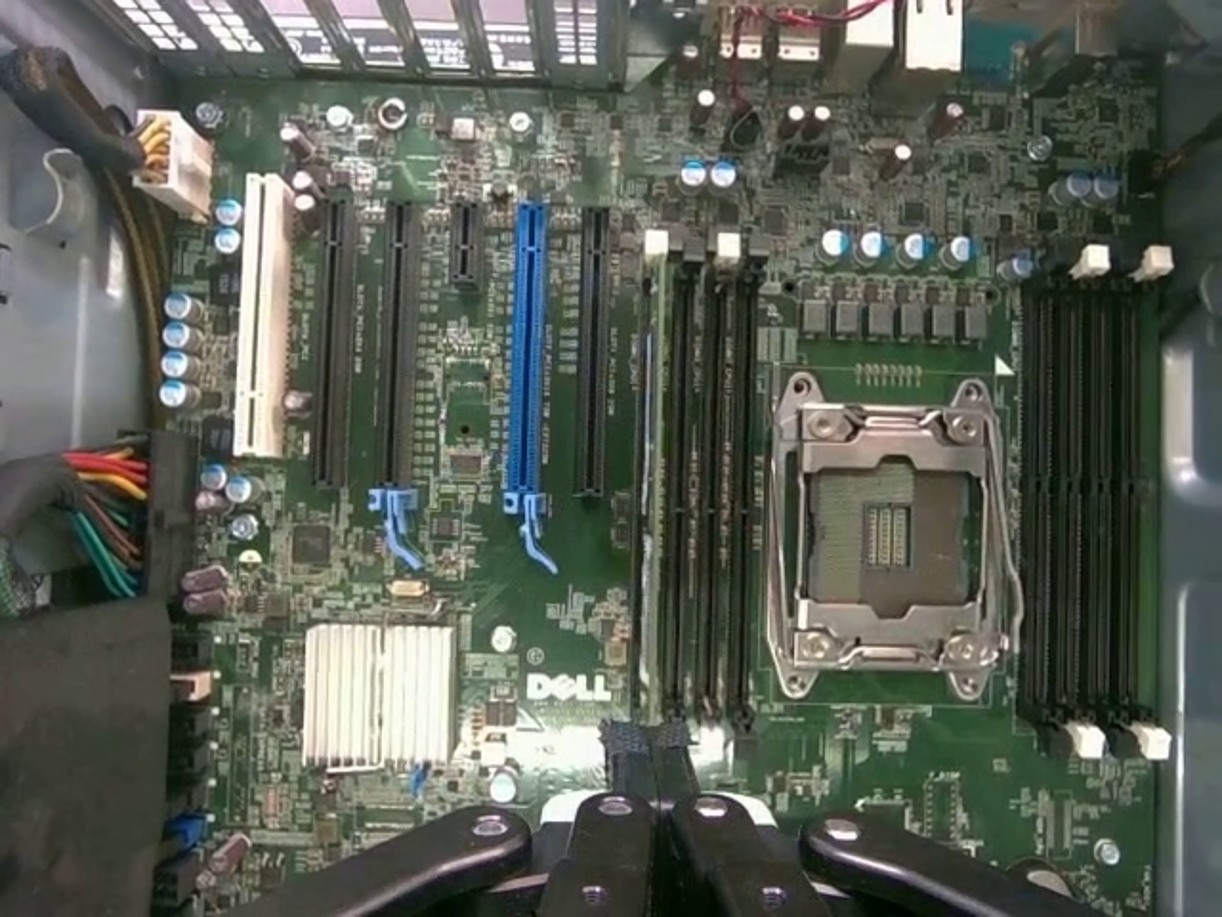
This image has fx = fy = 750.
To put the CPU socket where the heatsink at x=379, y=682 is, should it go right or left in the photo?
Left
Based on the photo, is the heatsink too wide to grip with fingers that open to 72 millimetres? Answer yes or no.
No
